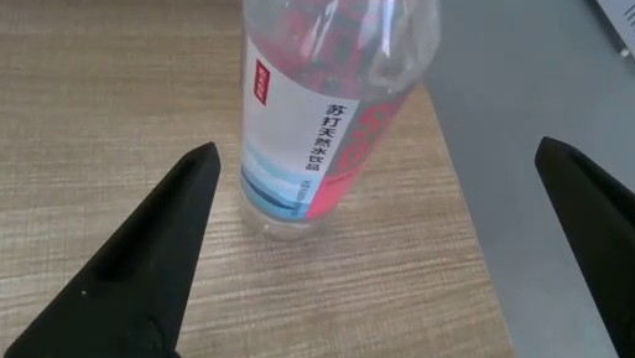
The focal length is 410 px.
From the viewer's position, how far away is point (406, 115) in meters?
0.29

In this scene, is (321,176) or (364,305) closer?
(321,176)

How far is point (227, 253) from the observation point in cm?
23.1

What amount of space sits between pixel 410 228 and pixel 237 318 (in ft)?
0.39

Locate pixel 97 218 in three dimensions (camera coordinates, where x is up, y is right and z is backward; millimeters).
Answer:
(-22, -121, -229)

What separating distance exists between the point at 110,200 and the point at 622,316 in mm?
238

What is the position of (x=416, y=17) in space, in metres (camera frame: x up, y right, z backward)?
(0.042, 0.026, -0.102)

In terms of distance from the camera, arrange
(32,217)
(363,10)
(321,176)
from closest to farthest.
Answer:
(363,10) < (321,176) < (32,217)

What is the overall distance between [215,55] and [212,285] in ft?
0.51

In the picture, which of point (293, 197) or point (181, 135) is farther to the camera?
point (181, 135)

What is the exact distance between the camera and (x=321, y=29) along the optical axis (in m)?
0.10

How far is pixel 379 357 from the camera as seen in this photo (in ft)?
0.72

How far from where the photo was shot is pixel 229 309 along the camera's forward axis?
0.22 meters

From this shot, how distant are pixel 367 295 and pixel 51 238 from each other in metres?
0.17

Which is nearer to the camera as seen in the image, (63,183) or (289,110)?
(289,110)

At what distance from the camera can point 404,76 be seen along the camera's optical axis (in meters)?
0.11

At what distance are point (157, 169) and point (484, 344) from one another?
0.730ft

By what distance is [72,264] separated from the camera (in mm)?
219

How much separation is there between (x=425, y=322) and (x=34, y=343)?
8.22 inches

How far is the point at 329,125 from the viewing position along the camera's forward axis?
0.400 ft

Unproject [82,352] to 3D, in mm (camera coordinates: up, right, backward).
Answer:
(-27, -37, -65)

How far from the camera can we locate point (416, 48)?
10.8 centimetres

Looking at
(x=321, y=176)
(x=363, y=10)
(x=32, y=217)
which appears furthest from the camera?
(x=32, y=217)
